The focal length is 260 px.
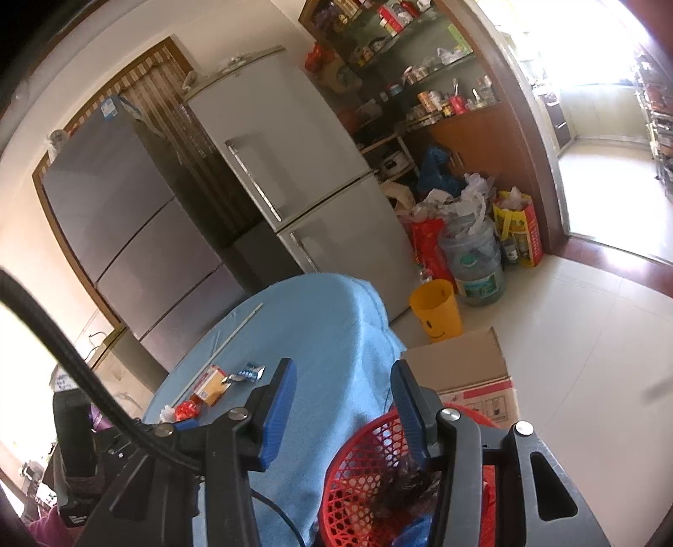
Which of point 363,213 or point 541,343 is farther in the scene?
point 363,213

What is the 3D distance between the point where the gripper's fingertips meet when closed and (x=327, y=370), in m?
0.275

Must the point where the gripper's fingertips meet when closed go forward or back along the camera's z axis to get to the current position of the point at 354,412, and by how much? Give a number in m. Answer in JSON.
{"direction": "forward", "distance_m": 0.195}

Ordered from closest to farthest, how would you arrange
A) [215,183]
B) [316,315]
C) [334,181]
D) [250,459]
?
[250,459], [316,315], [334,181], [215,183]

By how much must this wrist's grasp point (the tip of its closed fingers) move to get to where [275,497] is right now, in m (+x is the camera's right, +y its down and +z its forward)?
(-0.081, 0.215, 0.111)

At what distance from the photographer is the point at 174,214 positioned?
81.9cm

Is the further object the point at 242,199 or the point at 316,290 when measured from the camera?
the point at 242,199

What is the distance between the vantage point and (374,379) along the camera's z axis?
0.397 metres

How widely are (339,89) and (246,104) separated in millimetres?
769

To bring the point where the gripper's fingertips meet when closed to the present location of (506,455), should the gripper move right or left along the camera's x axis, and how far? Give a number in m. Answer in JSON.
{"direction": "right", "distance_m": 0.054}

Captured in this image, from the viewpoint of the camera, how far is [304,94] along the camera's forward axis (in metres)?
0.861

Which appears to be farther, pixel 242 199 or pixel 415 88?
pixel 242 199

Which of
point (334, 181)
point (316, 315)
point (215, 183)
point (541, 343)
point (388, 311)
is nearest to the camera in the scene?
point (316, 315)

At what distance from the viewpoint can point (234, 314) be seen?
35.41 inches

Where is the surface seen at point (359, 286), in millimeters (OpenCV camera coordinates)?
(43, -19, 574)

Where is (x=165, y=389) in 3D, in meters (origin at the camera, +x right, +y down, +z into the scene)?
(-0.615, 0.332, 0.715)

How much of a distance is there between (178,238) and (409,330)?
1099 mm

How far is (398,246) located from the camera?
47.79 inches

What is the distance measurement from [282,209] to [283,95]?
523 mm

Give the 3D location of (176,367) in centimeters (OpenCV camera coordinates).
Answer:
(-62.7, 27.6, 82.1)

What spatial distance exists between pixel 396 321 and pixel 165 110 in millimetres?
2067

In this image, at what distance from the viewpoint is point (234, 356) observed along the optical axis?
614 millimetres

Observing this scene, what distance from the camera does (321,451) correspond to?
27.8 cm

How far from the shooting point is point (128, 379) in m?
0.963

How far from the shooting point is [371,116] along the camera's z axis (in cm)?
126.2

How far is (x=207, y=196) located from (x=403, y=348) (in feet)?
5.095

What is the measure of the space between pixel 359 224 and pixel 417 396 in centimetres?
108.3
